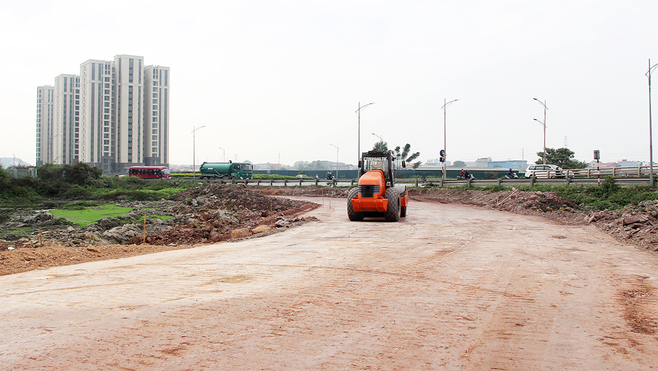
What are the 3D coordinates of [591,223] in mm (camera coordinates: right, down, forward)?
(11382, 1652, 19062)

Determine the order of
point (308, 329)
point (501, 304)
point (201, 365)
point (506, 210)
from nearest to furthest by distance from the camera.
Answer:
1. point (201, 365)
2. point (308, 329)
3. point (501, 304)
4. point (506, 210)

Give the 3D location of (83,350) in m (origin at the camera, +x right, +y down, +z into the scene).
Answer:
(-2.72, 1.84, 4.89)

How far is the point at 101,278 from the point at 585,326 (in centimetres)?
844

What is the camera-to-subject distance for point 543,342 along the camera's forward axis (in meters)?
5.29

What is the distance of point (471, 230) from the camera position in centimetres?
1725

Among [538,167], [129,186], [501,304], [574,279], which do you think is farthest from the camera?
[129,186]

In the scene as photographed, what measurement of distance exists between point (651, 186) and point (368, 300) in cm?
2619

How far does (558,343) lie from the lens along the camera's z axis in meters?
5.25

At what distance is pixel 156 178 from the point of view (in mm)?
68250

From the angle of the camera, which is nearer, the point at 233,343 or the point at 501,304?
the point at 233,343

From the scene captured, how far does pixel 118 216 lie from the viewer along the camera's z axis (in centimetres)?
2650

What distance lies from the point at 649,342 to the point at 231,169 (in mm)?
60889

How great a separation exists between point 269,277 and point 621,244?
1130 cm

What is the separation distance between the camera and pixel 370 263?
1034cm

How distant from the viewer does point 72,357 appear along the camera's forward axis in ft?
15.5

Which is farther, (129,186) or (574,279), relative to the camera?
(129,186)

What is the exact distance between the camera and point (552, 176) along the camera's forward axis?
4172 cm

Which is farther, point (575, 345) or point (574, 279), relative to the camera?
point (574, 279)

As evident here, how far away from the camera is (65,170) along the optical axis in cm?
5125

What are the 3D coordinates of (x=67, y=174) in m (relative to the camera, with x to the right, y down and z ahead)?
(-30.39, -1.30, 51.16)

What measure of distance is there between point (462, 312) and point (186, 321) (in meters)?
3.90

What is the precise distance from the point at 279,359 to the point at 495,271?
624 centimetres
